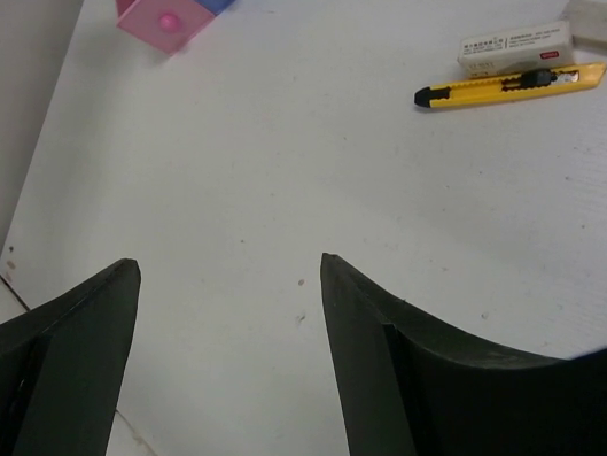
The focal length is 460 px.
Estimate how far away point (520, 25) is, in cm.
28.0
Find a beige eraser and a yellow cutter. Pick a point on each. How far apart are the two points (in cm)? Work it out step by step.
Beige eraser: pixel (589, 17), depth ≈ 24.7 cm
Yellow cutter: pixel (545, 83), depth ≈ 25.9 cm
Gap across the image ≈ 3.7 cm
Depth gap = 25.9 − 24.7 = 1.2 cm
Total distance = √(gap across the image² + depth gap²) = √(3.7² + 1.2²) = 3.9 cm
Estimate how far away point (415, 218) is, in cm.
30.1
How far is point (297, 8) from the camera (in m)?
0.40
